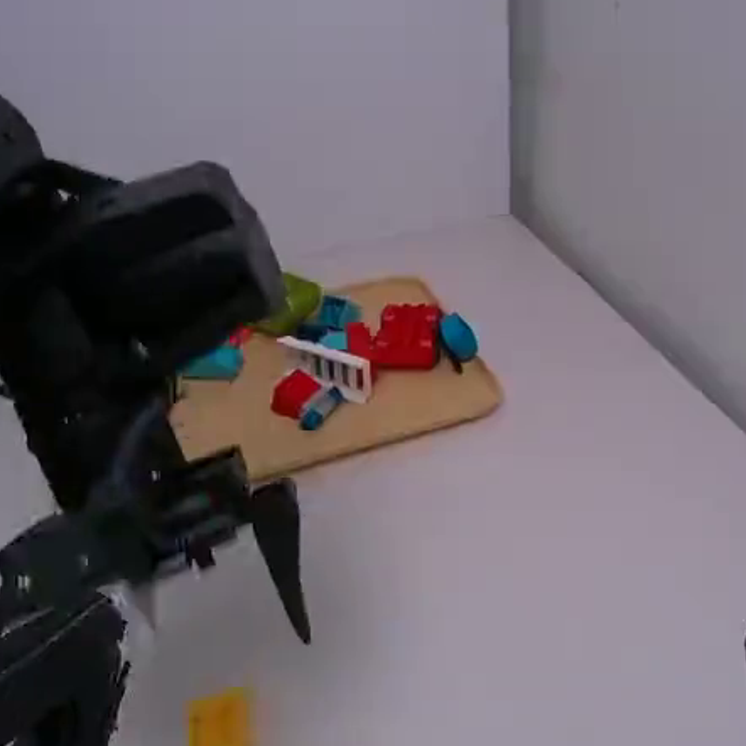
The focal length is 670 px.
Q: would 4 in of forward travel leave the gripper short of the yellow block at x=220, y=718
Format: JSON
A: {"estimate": true}
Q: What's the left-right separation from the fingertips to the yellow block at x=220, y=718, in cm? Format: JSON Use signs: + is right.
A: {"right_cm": -11.9}
